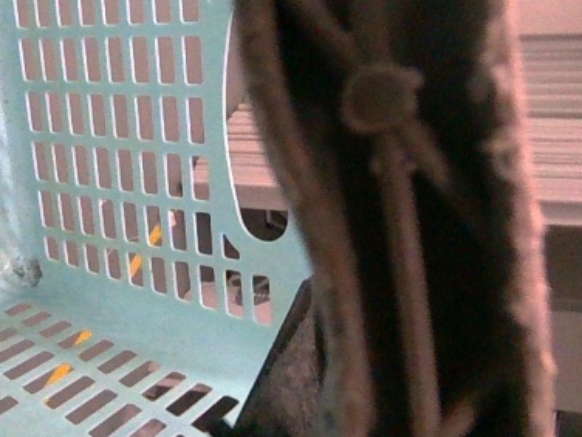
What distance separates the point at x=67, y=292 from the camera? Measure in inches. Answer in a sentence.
The camera sees the point at x=67, y=292 at a depth of 13.1 inches.
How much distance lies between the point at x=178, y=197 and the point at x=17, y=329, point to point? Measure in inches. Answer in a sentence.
Measured in 3D, the distance from the point at x=178, y=197 to the point at x=17, y=329 is 4.4 inches.
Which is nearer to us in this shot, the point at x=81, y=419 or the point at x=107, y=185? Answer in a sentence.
In this photo, of the point at x=81, y=419 and the point at x=107, y=185, the one closer to the camera is the point at x=81, y=419.
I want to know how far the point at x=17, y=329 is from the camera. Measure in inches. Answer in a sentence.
The point at x=17, y=329 sits 12.3 inches from the camera.
